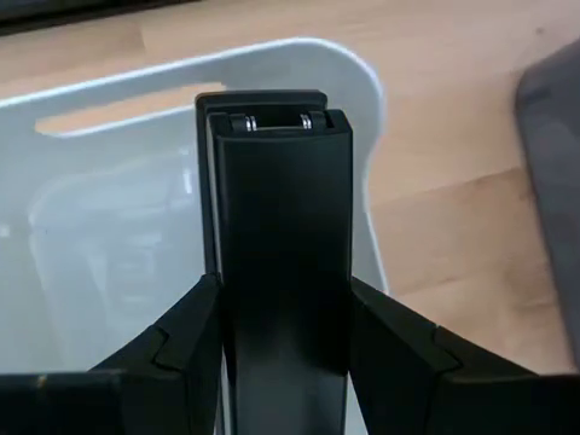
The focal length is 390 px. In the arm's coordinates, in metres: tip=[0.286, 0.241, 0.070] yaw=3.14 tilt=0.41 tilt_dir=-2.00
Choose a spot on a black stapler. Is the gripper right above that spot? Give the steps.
Black stapler: at (278, 181)
Where the gripper would land: (279, 289)
Error right in the image ≈ -0.008 m
Error up in the image ≈ 0.027 m
Image right, in the arm's axes = (cos(yaw), sin(yaw)) = (cos(3.14), sin(3.14)) = (-1.000, 0.002)
Image up, in the arm's axes = (-sin(yaw), cos(yaw)) = (-0.002, -1.000)
Move = error right × image right + error up × image up = -0.008 × (-1.000, 0.002) + 0.027 × (-0.002, -1.000) = (0.008, -0.027) m
Target = tip + move = (0.286, 0.241) + (0.008, -0.027) = (0.294, 0.214) m
Length of the move = √(0.008² + (-0.027)²) = 0.028 m
Lined up (within 0.02 m)? 0.028 ≥ 0.02, so no
